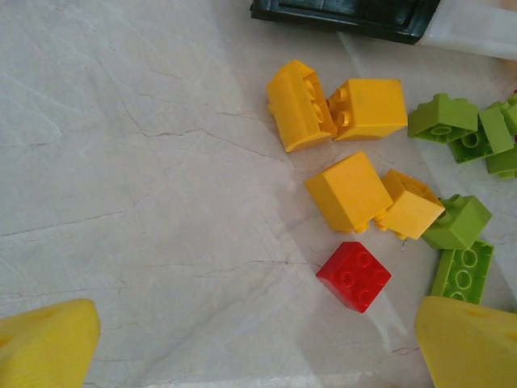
**Which half of the photo should I crop off to remove the green lego located at x=442, y=120, left or right?**
right

**After rotating the image 180 degrees, is the green lego located at x=442, y=120 on the right or left of the yellow lego located at x=349, y=193?**
left

**After mirroring the image top-to-bottom, which would appear higher, the yellow lego located at x=349, y=193 or the green lego located at x=442, y=120?**
the yellow lego

